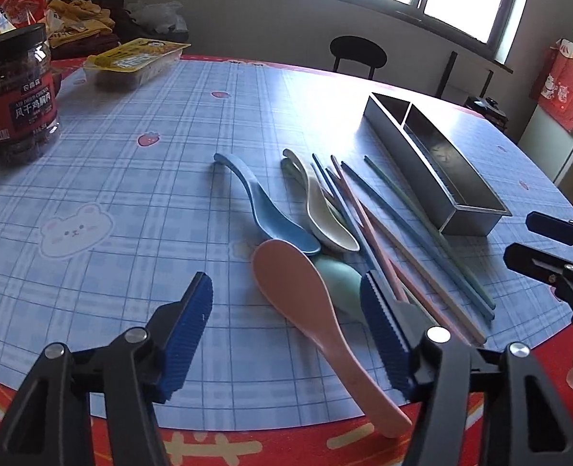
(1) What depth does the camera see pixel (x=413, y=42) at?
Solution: Around 1.16 m
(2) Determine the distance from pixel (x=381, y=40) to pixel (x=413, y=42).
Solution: Around 0.19 m
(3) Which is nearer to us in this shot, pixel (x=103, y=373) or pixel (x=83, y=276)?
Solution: Pixel (x=103, y=373)
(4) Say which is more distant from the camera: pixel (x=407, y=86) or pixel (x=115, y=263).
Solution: Pixel (x=407, y=86)
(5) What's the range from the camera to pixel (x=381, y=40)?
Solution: Around 1.15 m
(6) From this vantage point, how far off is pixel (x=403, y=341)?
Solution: Around 0.08 m
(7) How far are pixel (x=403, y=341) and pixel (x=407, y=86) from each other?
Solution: Around 1.62 m
